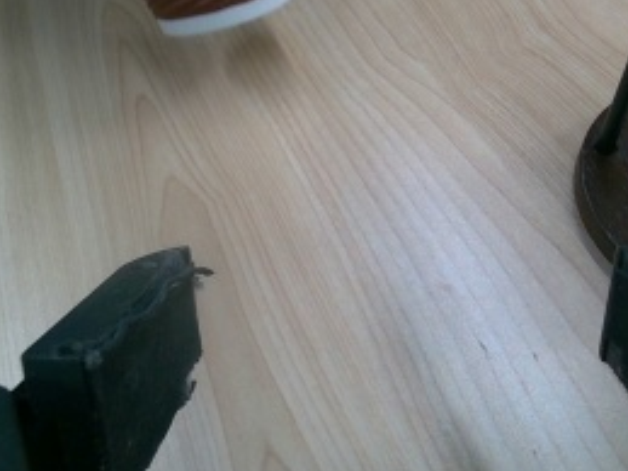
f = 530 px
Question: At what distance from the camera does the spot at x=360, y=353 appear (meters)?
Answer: 0.184 m.

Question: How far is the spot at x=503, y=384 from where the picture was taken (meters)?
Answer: 0.170 m.

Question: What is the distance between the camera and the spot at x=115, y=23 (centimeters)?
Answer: 30.9 cm.

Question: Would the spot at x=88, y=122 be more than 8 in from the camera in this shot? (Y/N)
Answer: Y.

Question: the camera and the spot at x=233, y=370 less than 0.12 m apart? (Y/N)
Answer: N.

